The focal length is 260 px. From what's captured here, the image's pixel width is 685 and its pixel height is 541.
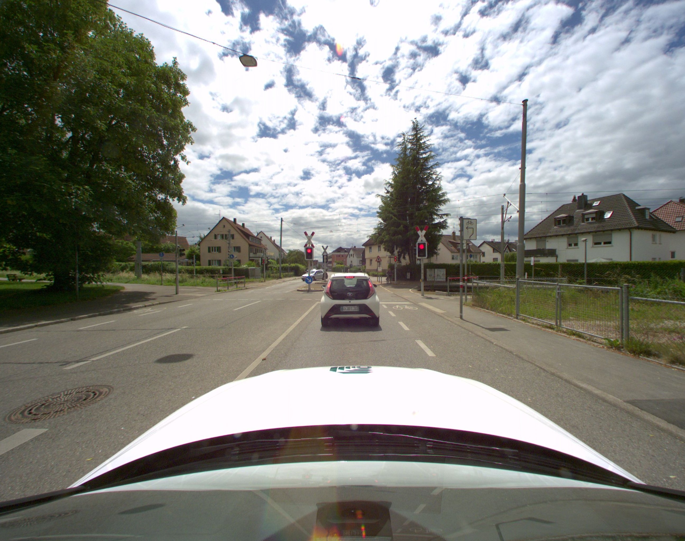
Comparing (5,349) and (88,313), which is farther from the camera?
(88,313)

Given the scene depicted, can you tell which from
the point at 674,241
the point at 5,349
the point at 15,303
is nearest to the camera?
the point at 5,349

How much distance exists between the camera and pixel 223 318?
852cm

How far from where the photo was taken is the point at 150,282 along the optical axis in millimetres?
24232

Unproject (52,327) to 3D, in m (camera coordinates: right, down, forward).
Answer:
(-8.50, 1.68, 7.40)

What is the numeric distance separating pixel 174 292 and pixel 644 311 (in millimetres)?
22833

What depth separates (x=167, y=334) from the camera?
6.26m

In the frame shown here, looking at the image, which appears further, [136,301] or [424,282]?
[424,282]

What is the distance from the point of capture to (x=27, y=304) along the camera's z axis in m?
10.3

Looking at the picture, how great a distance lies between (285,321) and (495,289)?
310 inches

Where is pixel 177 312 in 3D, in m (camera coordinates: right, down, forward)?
(-6.57, 1.65, 9.94)

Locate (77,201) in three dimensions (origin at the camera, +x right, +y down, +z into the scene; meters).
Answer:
(-9.90, -2.45, 9.39)

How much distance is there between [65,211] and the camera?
9.90 metres

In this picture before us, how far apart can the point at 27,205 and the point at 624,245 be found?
46.1 meters

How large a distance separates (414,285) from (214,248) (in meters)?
50.0

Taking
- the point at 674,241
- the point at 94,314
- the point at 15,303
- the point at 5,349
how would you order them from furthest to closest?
the point at 674,241
the point at 15,303
the point at 94,314
the point at 5,349

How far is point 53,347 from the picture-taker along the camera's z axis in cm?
542

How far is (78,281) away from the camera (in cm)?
1206

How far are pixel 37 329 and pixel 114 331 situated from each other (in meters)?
2.54

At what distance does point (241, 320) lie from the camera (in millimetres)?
7839

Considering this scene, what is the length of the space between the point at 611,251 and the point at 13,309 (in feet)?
156

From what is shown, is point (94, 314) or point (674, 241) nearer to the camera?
point (94, 314)

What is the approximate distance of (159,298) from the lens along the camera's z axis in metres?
14.1
